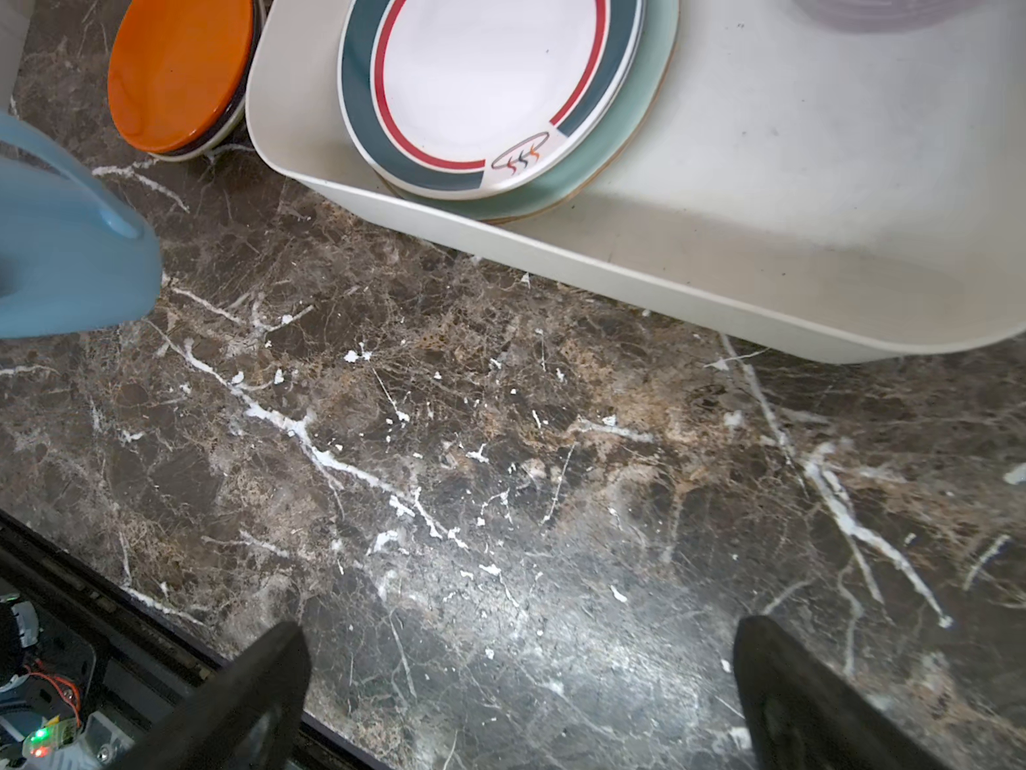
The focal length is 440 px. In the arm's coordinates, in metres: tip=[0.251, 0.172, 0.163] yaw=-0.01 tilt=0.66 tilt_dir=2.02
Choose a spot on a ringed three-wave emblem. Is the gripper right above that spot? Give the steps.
Ringed three-wave emblem: pixel (520, 156)
Spot straight below the gripper: (612, 522)
Error right in the image ≈ -0.040 m
Error up in the image ≈ 0.183 m
Image right, in the arm's axes = (cos(yaw), sin(yaw)) = (cos(-0.01), sin(-0.01)) = (1.000, -0.010)
Image up, in the arm's axes = (-sin(yaw), cos(yaw)) = (0.010, 1.000)
Move = error right * image right + error up * image up = -0.040 * (1.000, -0.010) + 0.183 * (0.010, 1.000) = (-0.038, 0.183) m
Target = tip + move = (0.251, 0.172) + (-0.038, 0.183) = (0.213, 0.355) m
Length of the move = sqrt((-0.038)^2 + 0.183^2) = 0.187 m
Lined up (within 0.02 m)? 0.187 >= 0.02, so no
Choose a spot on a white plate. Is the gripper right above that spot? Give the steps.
White plate: pixel (477, 85)
Spot straight below the gripper: (612, 522)
Error right in the image ≈ -0.068 m
Error up in the image ≈ 0.233 m
Image right, in the arm's axes = (cos(yaw), sin(yaw)) = (cos(-0.01), sin(-0.01)) = (1.000, -0.010)
Image up, in the arm's axes = (-sin(yaw), cos(yaw)) = (0.010, 1.000)
Move = error right * image right + error up * image up = -0.068 * (1.000, -0.010) + 0.233 * (0.010, 1.000) = (-0.066, 0.234) m
Target = tip + move = (0.251, 0.172) + (-0.066, 0.234) = (0.185, 0.406) m
Length of the move = sqrt((-0.066)^2 + 0.234^2) = 0.243 m
Lined up (within 0.02 m)? 0.243 >= 0.02, so no
